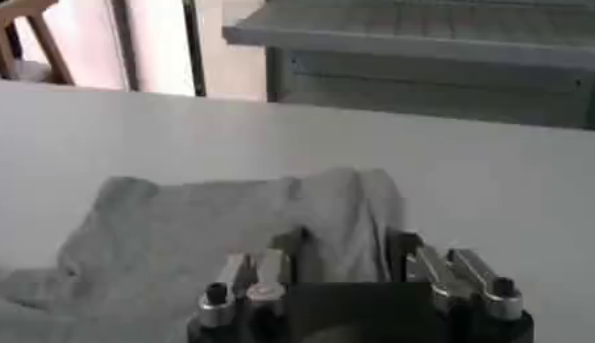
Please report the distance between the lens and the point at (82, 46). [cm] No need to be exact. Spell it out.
one hundred eighty-eight centimetres
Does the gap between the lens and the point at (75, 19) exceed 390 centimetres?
no
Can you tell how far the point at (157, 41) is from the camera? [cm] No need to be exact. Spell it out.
one hundred seventy-five centimetres
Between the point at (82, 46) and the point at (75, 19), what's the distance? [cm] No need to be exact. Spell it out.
twelve centimetres
